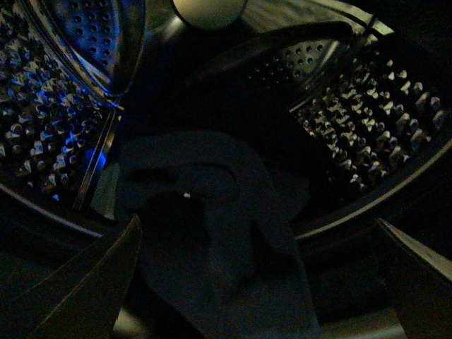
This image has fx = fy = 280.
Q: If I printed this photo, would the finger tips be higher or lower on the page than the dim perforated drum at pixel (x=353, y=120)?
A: Lower
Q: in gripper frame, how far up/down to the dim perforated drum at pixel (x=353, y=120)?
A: Down 76 millimetres
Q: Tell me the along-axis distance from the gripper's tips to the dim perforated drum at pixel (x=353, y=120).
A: 338 millimetres
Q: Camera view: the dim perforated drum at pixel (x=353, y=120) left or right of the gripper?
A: Right
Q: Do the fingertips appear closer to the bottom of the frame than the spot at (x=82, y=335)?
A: No
